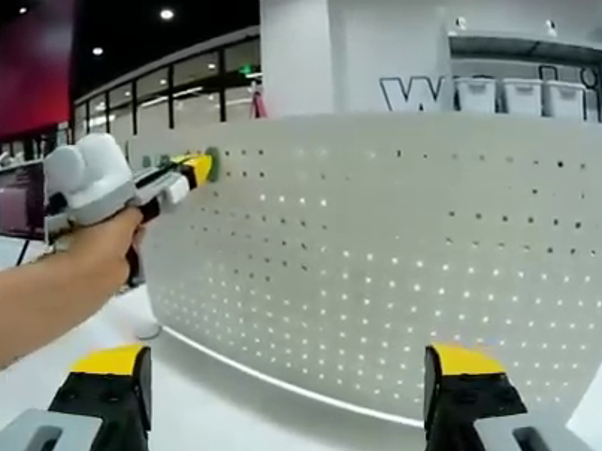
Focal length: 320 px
the spot at pixel (x=408, y=374) z-depth ... 32 cm
camera-nearest of the spot at pixel (x=81, y=335) and the spot at pixel (x=363, y=418) ... the spot at pixel (x=363, y=418)
the spot at pixel (x=405, y=78) camera distance ... 238 cm
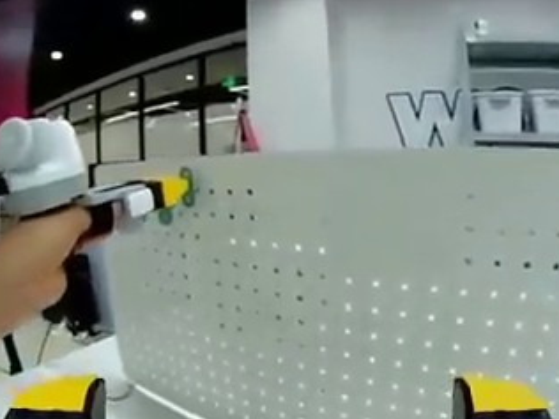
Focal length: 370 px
the spot at pixel (x=204, y=91) z-depth ... 401 cm
camera-nearest of the spot at pixel (x=361, y=274) and the spot at pixel (x=202, y=137) ... the spot at pixel (x=361, y=274)
the spot at pixel (x=368, y=301) camera distance ... 32 cm
